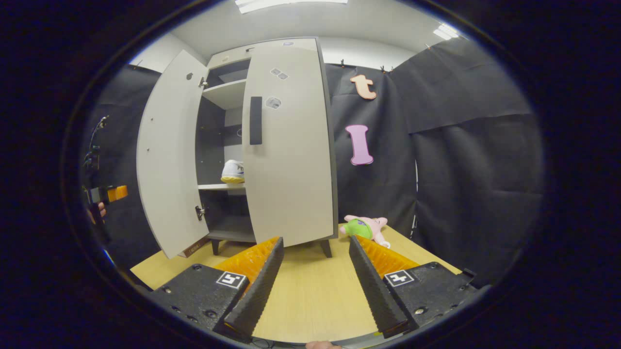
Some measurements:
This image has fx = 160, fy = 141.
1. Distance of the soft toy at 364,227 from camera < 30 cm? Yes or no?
No.
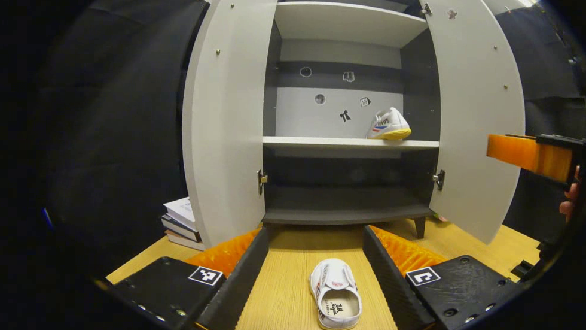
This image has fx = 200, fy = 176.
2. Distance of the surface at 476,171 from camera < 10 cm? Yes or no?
No.
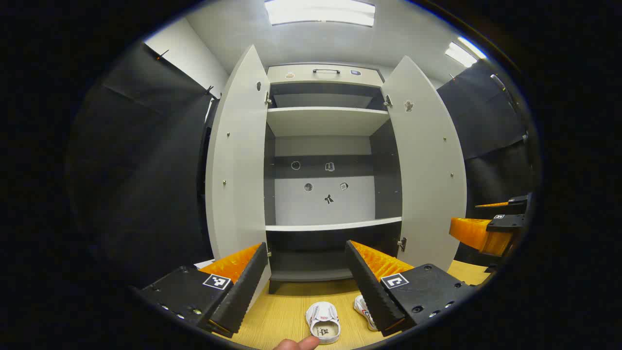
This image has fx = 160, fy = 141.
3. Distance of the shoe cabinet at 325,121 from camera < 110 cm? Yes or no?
Yes.
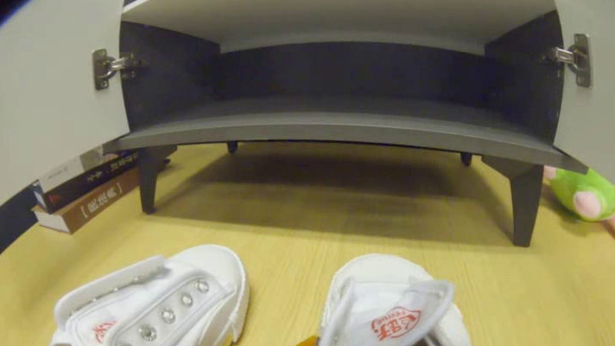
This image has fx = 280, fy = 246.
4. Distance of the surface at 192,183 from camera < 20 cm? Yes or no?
No.
